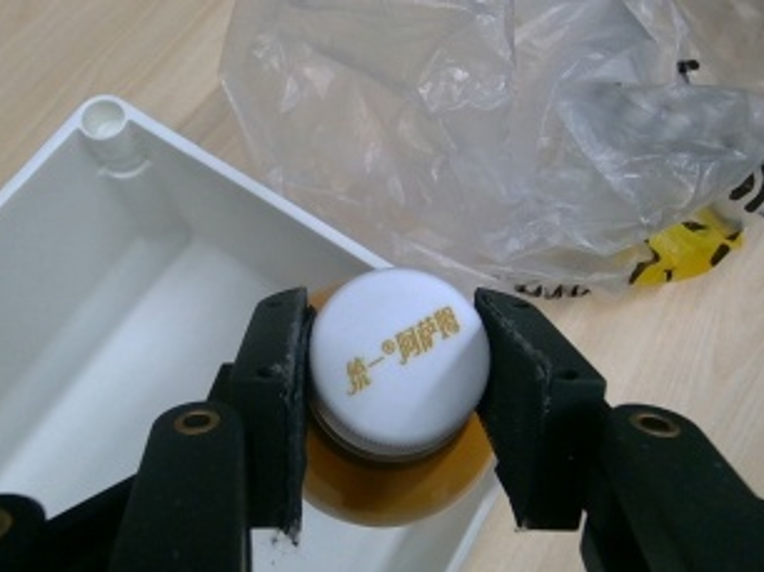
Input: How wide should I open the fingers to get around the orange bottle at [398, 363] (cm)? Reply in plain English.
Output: I'd put it at 3 centimeters.
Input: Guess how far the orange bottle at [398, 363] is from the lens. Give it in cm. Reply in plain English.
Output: Roughly 9 centimeters.
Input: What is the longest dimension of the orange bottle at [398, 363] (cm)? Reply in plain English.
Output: Probably 5 centimeters.
